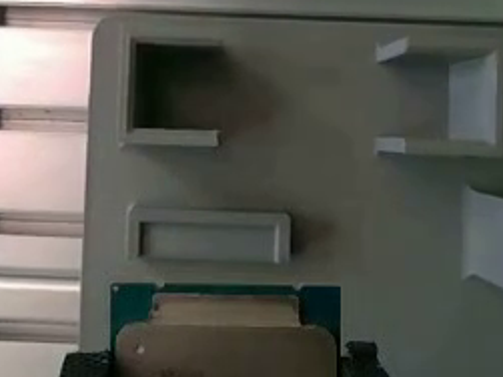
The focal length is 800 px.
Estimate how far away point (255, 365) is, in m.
0.148
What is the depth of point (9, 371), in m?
0.294
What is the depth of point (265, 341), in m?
0.149
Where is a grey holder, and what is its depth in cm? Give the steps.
Location: (467, 67)
Edges: (439, 37), (439, 155)
Size in the image = 155 - 37 = 118 px
True size ≈ 3.8 cm
Depth = focal length × true size / size in the image = 800 × 3.8 / 118 = 25.8 cm
